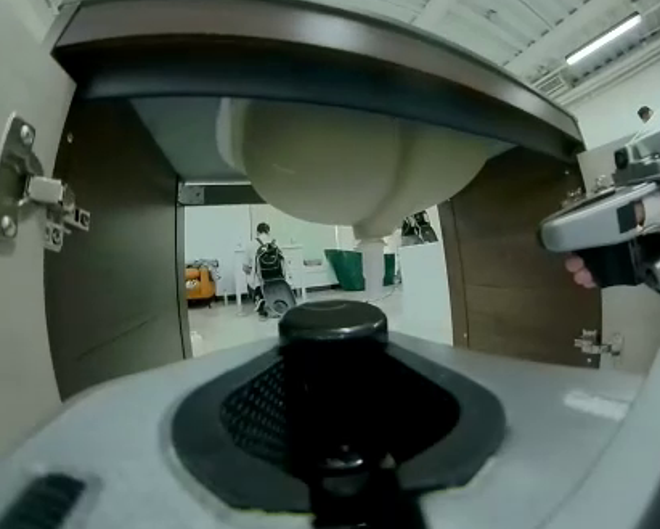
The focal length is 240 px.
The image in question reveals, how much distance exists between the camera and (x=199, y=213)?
3539mm

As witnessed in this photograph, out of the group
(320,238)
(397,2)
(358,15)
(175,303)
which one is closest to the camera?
(358,15)

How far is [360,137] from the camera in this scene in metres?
0.255

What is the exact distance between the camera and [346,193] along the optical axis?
328 mm

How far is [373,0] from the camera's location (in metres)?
1.448

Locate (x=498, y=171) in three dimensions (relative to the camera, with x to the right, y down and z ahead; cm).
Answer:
(43.6, -22.1, 51.8)

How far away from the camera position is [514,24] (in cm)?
153.5

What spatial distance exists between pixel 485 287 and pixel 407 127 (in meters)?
0.556

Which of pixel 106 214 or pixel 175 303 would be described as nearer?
pixel 106 214

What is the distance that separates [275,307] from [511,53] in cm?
440.9

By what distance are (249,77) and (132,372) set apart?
324mm

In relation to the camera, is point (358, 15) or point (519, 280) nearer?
point (358, 15)

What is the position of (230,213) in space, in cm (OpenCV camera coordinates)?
(-163.3, -80.5, 371.5)

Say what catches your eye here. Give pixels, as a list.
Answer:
- door hinge (21, 195)

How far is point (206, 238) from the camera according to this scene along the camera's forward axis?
3.573m

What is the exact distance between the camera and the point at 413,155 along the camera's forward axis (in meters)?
0.292

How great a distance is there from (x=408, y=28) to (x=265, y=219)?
4016 mm

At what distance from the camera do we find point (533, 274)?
483 mm
